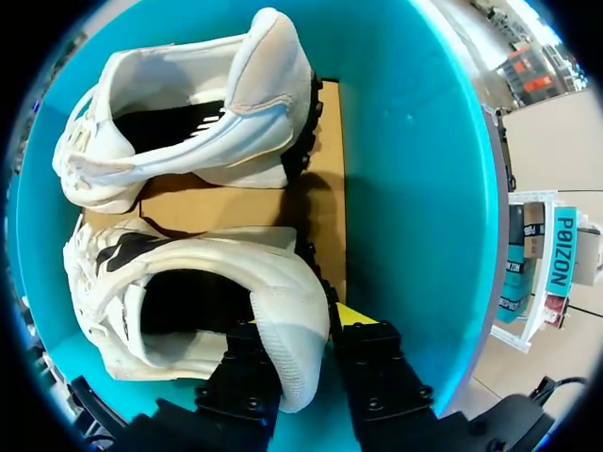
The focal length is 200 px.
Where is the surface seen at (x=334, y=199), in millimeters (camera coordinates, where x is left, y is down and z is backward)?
(-17, -28, -171)

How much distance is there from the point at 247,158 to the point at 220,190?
7.4 cm

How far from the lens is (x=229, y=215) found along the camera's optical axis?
0.159 m

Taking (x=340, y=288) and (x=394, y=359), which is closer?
(x=394, y=359)

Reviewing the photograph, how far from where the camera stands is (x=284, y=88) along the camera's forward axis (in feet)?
0.210

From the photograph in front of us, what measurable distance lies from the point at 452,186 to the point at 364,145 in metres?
0.085

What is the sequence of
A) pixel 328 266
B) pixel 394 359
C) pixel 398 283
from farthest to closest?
pixel 328 266, pixel 398 283, pixel 394 359

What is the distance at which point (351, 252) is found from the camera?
164mm

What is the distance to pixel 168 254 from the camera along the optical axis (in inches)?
2.84

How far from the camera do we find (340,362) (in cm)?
6.7

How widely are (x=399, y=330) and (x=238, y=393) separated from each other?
0.083m

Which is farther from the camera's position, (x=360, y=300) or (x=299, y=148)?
(x=360, y=300)

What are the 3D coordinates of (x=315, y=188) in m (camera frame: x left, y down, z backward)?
(0.000, -0.037, -0.167)

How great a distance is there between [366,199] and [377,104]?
0.209 ft

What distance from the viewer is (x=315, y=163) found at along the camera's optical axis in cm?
16.6

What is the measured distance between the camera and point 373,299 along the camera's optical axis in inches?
4.88

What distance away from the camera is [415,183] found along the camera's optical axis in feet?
0.250

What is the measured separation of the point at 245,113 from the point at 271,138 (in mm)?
25

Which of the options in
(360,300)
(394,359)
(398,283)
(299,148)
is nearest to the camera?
(394,359)

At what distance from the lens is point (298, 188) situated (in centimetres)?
16.6

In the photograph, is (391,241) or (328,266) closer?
(391,241)

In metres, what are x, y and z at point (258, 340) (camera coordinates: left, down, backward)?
(0.024, 0.047, -0.073)
